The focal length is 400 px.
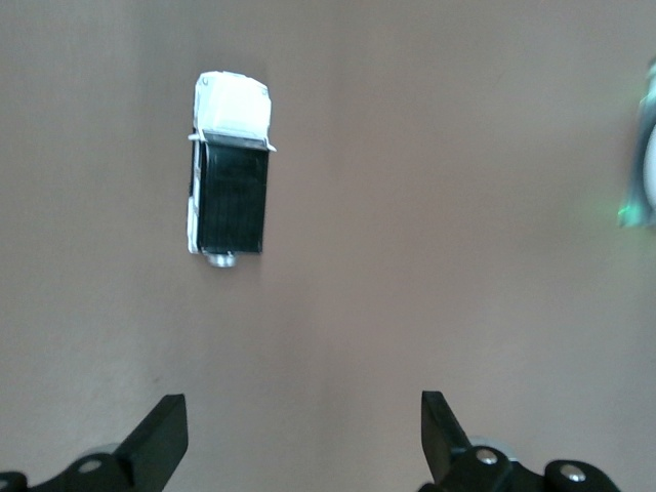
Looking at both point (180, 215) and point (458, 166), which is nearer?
point (180, 215)

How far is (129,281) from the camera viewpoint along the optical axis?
11.27 inches

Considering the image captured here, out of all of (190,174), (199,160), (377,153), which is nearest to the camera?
(199,160)

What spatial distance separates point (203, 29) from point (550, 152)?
35.6 cm

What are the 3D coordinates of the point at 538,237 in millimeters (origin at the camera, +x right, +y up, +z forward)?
(227, 14, 433)

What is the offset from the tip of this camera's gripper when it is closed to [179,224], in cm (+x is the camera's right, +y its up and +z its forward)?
(-10.1, 8.1, 12.8)

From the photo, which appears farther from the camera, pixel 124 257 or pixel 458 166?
pixel 458 166

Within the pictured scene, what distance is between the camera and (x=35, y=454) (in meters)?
0.282

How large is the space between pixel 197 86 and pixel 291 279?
0.162 m

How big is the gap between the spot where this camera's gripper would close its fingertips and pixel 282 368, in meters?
0.186

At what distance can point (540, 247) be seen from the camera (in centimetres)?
43.6

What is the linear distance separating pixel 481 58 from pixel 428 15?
66mm

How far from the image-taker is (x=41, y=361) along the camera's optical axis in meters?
0.273

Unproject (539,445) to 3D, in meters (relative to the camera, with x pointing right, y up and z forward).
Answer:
(0.261, -0.244, 0.492)

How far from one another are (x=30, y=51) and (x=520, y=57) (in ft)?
1.314

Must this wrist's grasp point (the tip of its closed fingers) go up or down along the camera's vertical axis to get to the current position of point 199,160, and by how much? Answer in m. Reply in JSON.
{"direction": "up", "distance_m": 0.123}

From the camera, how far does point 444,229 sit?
1.255 ft

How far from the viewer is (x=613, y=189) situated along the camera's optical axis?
0.467 meters

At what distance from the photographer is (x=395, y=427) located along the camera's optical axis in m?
0.400

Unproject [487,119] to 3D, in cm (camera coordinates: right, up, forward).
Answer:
(15.0, 12.6, 38.0)

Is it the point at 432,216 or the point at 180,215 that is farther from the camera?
the point at 432,216

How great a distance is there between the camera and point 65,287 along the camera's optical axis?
0.271m

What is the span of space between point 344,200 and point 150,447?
0.823 ft

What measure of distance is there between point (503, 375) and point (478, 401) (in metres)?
0.042

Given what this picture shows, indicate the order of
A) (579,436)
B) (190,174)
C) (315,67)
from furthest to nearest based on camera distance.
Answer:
1. (579,436)
2. (315,67)
3. (190,174)

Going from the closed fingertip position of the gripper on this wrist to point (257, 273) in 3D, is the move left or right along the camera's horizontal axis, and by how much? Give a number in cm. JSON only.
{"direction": "left", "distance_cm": 4.9}

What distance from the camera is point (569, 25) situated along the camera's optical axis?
1.311 ft
